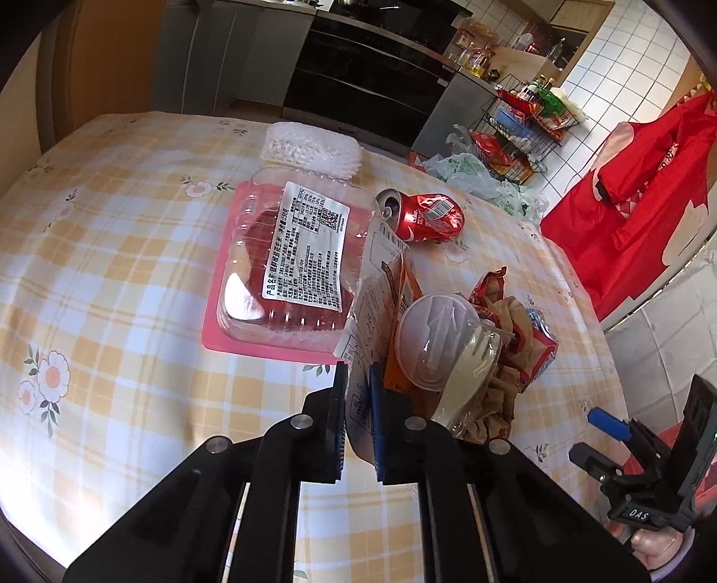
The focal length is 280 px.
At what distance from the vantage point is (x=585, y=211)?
64.3cm

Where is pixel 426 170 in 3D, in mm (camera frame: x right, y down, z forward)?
(326, -596, 1162)

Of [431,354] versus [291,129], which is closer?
[431,354]

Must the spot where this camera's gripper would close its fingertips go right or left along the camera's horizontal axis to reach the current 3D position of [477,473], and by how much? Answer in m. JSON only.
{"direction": "right", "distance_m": 0.035}

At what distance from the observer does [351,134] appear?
5.257 feet

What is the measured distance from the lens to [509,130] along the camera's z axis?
977 mm

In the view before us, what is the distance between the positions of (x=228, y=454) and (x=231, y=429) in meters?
0.097

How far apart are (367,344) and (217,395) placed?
10.2 centimetres

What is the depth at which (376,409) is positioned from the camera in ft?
0.291

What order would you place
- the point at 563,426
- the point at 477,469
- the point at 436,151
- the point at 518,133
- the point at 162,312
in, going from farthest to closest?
the point at 436,151
the point at 518,133
the point at 563,426
the point at 162,312
the point at 477,469

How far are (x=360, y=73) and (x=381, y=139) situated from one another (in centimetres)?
49.1

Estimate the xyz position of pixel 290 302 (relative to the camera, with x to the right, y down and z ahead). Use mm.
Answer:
(-37, 2, 150)

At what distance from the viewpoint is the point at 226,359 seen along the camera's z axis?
0.542 feet

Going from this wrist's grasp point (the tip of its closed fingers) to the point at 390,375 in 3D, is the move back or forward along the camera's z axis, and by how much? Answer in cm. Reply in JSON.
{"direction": "forward", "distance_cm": 2.6}

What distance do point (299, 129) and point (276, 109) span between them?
1576 millimetres

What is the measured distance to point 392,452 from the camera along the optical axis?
7.0 cm

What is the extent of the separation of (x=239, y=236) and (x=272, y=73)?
173.6cm

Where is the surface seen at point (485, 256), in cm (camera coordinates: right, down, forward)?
(18.8, -6.1, 37.0)

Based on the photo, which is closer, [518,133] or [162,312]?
[162,312]

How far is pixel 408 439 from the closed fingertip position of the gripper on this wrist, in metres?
0.060

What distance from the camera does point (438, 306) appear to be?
0.567ft

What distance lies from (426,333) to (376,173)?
30.1 cm

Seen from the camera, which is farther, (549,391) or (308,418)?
(549,391)

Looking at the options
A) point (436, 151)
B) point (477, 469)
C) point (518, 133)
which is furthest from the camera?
point (436, 151)

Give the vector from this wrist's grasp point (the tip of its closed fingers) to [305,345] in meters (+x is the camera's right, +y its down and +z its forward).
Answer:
(-0.033, -0.003, 0.049)

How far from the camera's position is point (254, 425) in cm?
14.9

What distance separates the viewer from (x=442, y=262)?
0.316m
